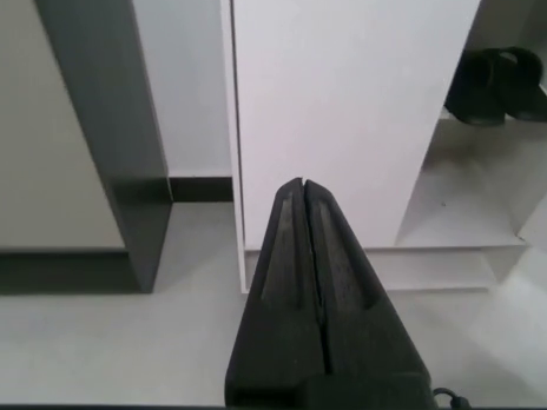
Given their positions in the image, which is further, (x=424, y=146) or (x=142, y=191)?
(x=142, y=191)

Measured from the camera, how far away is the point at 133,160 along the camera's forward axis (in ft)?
1.97

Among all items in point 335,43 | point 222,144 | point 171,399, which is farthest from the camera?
point 222,144

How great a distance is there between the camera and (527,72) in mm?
548

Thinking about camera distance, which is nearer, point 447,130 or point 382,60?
point 382,60

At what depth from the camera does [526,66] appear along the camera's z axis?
0.55 meters

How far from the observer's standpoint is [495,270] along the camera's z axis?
26.55 inches

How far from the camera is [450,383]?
591mm

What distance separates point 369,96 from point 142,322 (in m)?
0.50

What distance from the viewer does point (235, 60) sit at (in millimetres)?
392

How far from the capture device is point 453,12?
361 millimetres

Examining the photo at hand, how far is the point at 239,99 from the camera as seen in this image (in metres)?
0.42

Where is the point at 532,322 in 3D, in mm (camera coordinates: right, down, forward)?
(449, 203, 660)

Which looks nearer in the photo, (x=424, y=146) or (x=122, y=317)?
(x=424, y=146)

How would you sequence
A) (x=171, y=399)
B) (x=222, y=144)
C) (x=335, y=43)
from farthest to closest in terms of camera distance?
(x=222, y=144), (x=171, y=399), (x=335, y=43)

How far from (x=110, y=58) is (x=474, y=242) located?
1.975 feet

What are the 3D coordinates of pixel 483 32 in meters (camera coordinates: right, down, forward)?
(0.339, -0.278, 0.618)

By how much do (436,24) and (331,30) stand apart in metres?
0.10

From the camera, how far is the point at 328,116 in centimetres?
43.3

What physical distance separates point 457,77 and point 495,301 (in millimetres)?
407

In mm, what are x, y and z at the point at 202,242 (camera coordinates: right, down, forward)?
(-140, 73, 760)

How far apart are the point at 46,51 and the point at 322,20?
272 millimetres

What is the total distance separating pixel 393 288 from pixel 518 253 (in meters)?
0.21
